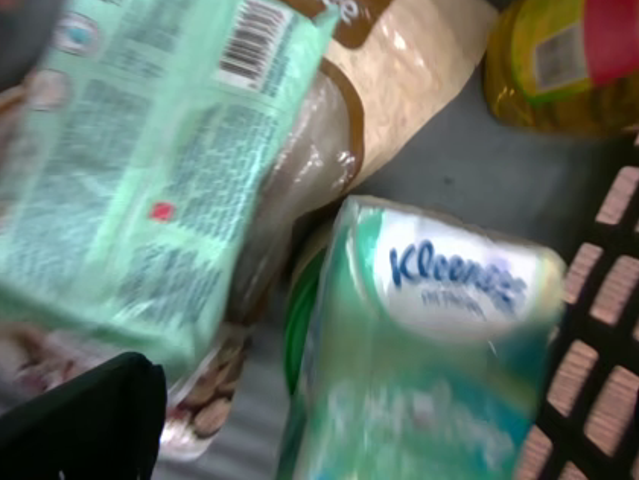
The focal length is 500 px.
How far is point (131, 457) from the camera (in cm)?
8.8
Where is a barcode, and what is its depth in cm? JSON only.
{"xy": [245, 58], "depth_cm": 15.3}
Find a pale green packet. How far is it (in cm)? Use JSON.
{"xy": [104, 241], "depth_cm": 14.2}
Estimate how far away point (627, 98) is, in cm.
13.9
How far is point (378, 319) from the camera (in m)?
0.103
